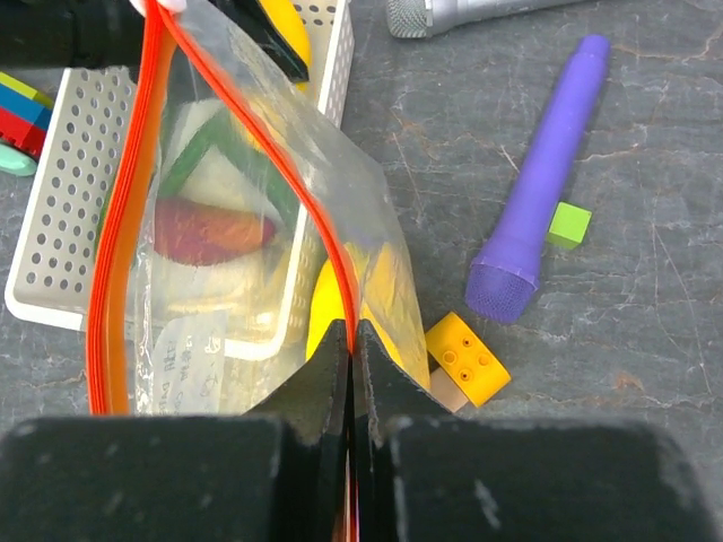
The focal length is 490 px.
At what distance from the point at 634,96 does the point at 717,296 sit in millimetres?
166

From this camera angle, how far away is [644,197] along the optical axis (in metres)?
0.374

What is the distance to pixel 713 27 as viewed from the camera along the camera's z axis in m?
0.389

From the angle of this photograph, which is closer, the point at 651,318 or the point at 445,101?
the point at 651,318

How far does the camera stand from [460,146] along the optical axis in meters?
0.400

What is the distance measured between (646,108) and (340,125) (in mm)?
244

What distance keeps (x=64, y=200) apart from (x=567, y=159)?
15.05 inches

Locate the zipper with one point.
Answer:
[120, 202]

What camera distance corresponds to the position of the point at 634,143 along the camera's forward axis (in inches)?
15.03

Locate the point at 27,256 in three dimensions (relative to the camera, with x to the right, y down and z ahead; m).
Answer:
(-0.241, -0.010, 0.348)

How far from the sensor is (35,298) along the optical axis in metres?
0.355

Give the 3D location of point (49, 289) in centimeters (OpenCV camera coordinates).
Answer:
(-23.9, 1.4, 36.9)

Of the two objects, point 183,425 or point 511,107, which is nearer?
point 183,425

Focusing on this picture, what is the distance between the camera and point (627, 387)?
35.2cm

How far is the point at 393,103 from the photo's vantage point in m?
0.415

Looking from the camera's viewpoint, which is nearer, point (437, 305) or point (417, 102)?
point (437, 305)

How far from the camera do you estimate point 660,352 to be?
0.353m

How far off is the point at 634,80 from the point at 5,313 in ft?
1.878

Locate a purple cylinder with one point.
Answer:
(541, 192)

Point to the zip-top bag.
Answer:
(253,215)
